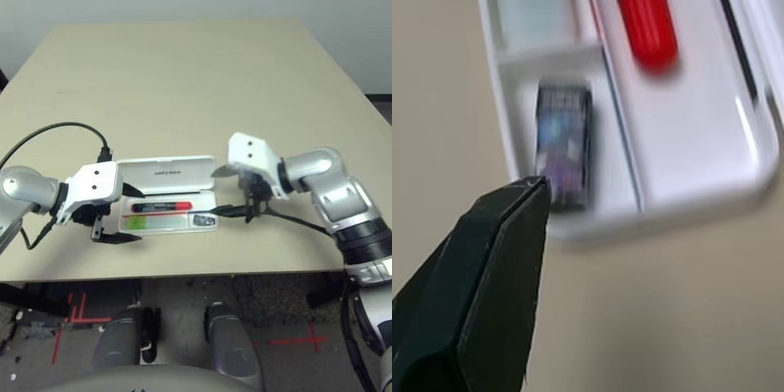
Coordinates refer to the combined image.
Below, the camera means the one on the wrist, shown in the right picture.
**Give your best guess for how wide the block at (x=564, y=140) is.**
around 1.7 cm

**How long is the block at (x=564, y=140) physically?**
around 4.1 cm

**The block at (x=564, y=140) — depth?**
around 18.4 cm

